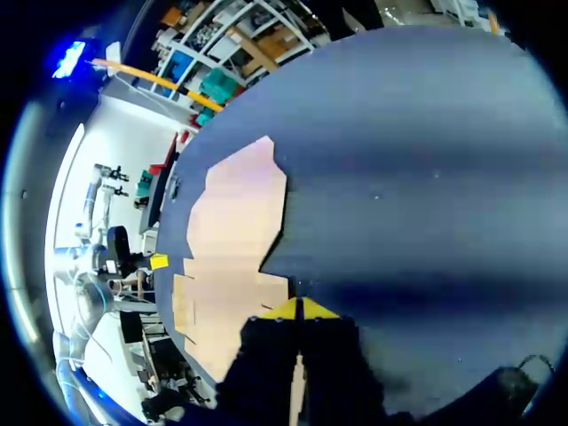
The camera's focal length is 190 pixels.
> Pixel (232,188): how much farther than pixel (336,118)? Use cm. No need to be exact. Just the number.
9
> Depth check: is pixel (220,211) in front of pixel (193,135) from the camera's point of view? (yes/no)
Yes
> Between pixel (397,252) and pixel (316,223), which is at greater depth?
pixel (316,223)
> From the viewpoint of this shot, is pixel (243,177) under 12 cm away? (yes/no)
No
